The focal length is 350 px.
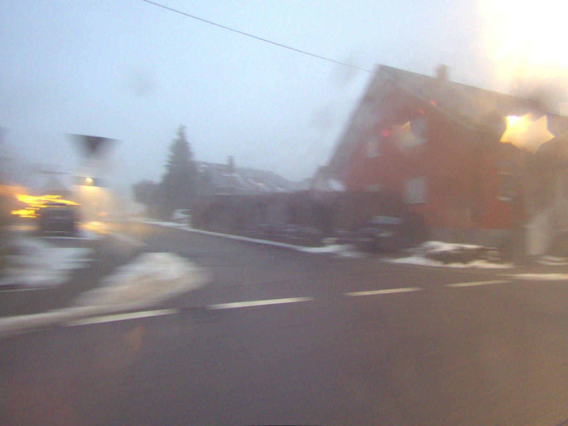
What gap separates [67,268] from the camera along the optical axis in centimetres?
716

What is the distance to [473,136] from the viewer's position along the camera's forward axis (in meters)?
14.7

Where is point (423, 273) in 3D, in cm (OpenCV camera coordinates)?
(355, 149, 887)

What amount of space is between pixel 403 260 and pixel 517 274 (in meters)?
2.99

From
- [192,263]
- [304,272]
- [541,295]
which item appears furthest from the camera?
[192,263]

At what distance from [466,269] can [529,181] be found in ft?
30.5

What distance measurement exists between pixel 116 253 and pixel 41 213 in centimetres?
687

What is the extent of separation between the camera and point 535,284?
7549 mm

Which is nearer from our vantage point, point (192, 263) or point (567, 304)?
point (567, 304)

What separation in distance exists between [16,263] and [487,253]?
12.2m

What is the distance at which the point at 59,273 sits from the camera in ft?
21.9

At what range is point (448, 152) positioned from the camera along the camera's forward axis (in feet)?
51.0

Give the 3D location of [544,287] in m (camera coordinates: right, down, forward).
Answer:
(5.60, 1.54, 7.48)

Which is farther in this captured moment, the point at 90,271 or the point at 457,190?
the point at 457,190

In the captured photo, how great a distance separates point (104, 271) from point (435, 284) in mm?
6888

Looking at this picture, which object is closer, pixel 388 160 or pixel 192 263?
pixel 192 263

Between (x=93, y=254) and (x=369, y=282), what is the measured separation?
272 inches

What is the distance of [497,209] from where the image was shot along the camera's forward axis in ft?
49.7

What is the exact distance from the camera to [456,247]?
10.8 metres

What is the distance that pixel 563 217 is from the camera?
1446cm

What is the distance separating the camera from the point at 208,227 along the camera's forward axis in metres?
23.7

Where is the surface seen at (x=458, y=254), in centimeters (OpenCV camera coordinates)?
(533, 121, 1064)

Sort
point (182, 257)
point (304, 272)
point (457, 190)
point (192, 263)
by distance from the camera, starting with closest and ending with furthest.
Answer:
point (304, 272) → point (192, 263) → point (182, 257) → point (457, 190)
